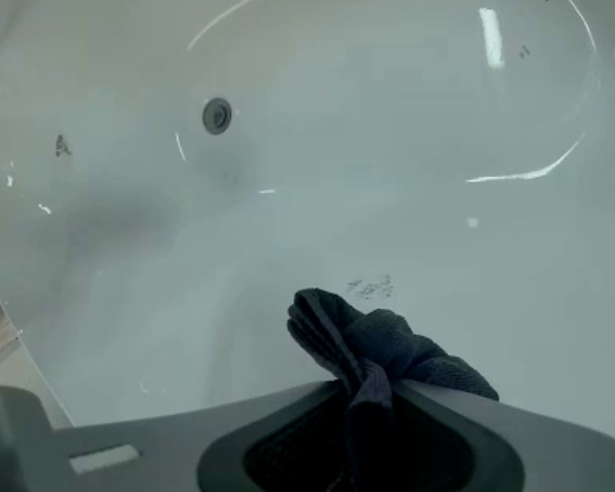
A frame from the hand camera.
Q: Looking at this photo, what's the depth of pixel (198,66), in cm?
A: 41.7 cm
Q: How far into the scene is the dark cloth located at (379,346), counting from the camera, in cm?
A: 10.7 cm
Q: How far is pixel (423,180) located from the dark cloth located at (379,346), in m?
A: 0.302 m
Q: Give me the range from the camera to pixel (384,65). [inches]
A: 12.5 in
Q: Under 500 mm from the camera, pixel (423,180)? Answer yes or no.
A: yes
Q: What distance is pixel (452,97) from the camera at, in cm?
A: 28.8 cm
